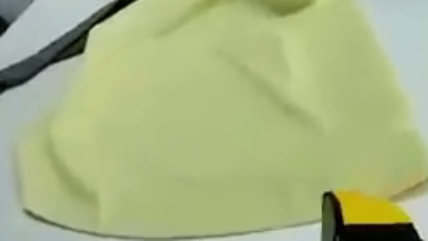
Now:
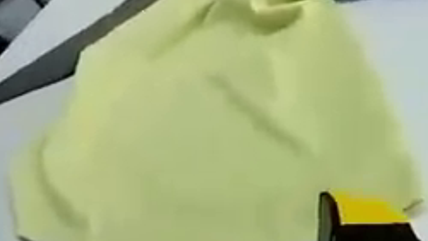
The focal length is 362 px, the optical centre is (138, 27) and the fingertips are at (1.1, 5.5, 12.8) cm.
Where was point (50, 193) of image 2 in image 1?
[59, 168]
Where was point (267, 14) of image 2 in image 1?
out of view
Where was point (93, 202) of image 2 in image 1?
[103, 177]
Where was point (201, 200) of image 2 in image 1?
[213, 175]
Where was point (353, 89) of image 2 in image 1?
[364, 71]
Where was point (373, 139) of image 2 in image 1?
[384, 119]
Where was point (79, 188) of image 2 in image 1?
[89, 163]
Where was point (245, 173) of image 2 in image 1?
[258, 149]
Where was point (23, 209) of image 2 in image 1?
[30, 183]
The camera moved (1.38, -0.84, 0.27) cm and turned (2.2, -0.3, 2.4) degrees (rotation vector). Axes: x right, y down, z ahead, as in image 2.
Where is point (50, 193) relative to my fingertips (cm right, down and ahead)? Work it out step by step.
In image 1: (59, 168)
Lens distortion: too large to triangulate
Estimated depth ~ 28.6 cm
Right of the camera ~ -7.7 cm
Down from the camera ~ 14.6 cm
From the fingertips = (right, down, depth) - fingertips = (-7.7, 14.6, 28.6) - (1.1, 5.5, 12.8) = (-8.8, 9.1, 15.8) cm
Between the fingers? no
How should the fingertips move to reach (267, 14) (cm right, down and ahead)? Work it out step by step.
In image 1: out of view, so can't triangulate
Estimated depth ~ 29.3 cm
Right of the camera ~ 11.0 cm
Down from the camera ~ -1.1 cm
From the fingertips = (right, down, depth) - fingertips = (11.0, -1.1, 29.3) - (1.1, 5.5, 12.8) = (9.9, -6.6, 16.5) cm
Between the fingers? no
